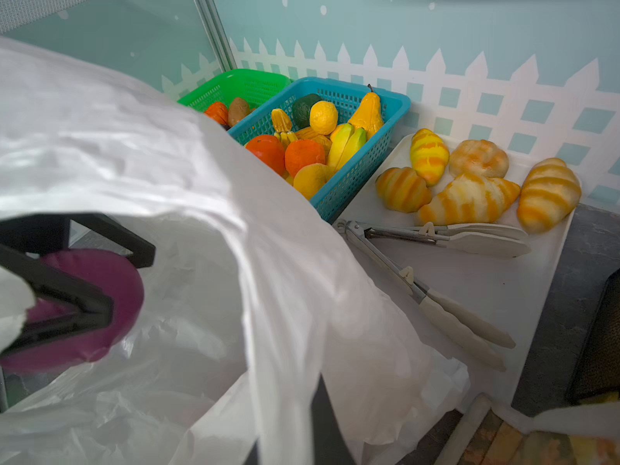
Q1. From where this photo was taken, how far away is the round purple onion at (116, 282)? Tell me briefly.
A1. Looks like 14.8 cm.

Q2. Quick sanity check: the surface at (374, 153) more than 66 cm out from the camera? Reply YES or NO.
A2. NO

Q3. Distance from camera: which is greater, the surface at (598, 357) or the surface at (575, 280)? Tell me briefly.
A3. The surface at (575, 280), by depth.

Q4. The surface at (156, 56) is less than 130 cm from camera, true? Reply YES or NO.
A4. YES

Q5. What's the z-distance of the surface at (548, 329) from the camera? Answer in a sentence.
A5. The depth is 30.5 cm.

Q6. how far away is the surface at (385, 169) from the camera in this shot
Tell me briefly.
A6. Roughly 48.0 cm.

Q7. In this picture, how far from the camera is the surface at (584, 41)? Tell me briefly.
A7. About 31.0 cm.

Q8. how far between the round purple onion at (116, 282) and the surface at (598, 357)
Tell me briefly.
A8. Around 40.9 cm.

